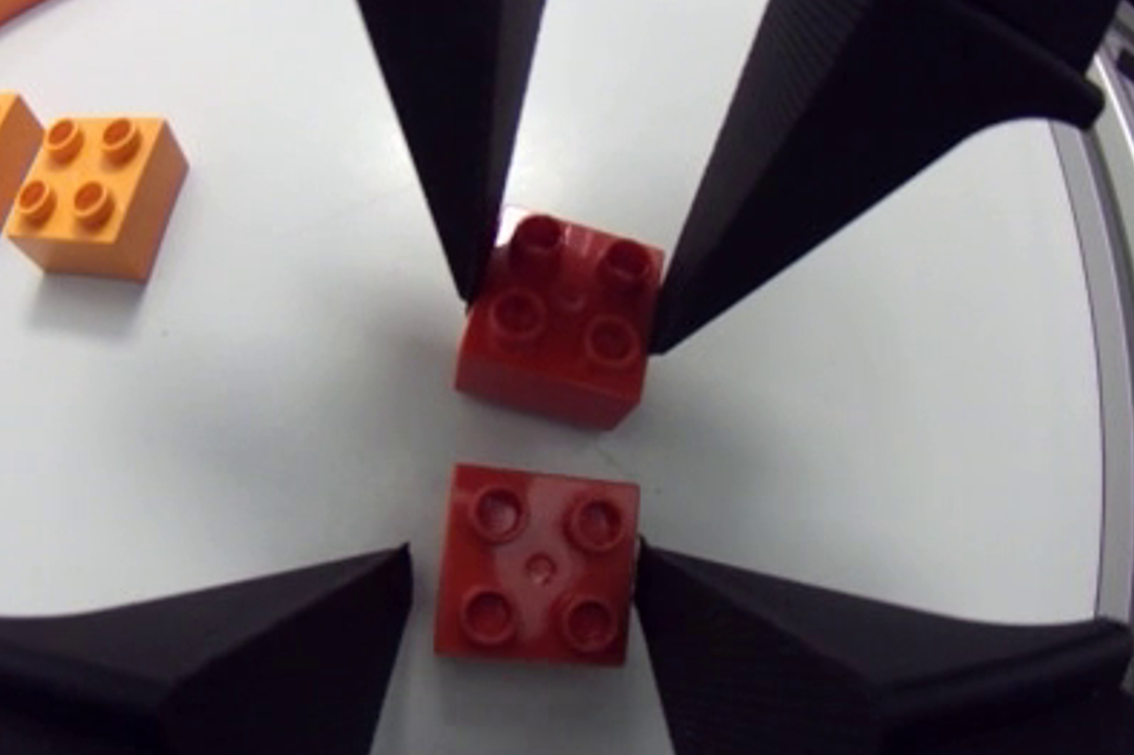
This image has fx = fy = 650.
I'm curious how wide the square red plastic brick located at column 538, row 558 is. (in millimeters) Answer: 31 mm
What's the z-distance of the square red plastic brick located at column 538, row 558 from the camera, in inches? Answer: 4.0 in
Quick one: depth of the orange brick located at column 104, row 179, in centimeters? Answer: 10.6 cm
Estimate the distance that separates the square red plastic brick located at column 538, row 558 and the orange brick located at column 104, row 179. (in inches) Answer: 4.3 in
